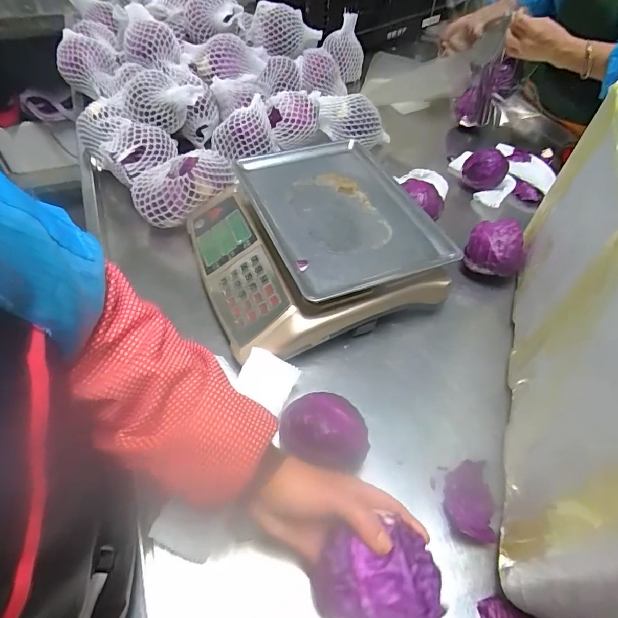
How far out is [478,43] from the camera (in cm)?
85.8

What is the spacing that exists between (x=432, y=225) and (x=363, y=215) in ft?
0.34

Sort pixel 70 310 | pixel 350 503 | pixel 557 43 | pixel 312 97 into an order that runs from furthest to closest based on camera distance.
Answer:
pixel 312 97, pixel 557 43, pixel 350 503, pixel 70 310

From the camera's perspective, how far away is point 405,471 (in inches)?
19.29

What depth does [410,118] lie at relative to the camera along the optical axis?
1.01 meters

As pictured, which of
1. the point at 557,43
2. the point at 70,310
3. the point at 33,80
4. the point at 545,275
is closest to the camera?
the point at 70,310

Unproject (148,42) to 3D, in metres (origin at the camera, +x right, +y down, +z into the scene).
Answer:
(-0.345, -0.572, 0.863)

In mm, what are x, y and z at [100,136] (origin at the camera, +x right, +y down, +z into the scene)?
(-395, -326, 762)

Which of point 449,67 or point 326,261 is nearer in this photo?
point 326,261

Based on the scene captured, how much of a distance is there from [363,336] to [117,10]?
1110 mm

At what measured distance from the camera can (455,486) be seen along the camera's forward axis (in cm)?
48.2

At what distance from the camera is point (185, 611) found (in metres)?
0.40

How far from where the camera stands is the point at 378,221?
614mm

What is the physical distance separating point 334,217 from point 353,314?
0.16m

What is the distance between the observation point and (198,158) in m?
0.68

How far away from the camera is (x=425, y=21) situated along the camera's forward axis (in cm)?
115.9

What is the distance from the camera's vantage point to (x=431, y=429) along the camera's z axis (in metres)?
0.52

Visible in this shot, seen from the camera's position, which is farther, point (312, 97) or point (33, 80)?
point (33, 80)

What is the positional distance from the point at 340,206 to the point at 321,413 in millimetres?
340

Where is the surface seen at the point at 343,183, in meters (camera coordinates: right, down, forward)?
(0.057, -0.208, 0.669)

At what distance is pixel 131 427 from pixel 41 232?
0.16 metres

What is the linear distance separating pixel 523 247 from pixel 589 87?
39.3 centimetres

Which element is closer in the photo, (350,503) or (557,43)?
(350,503)
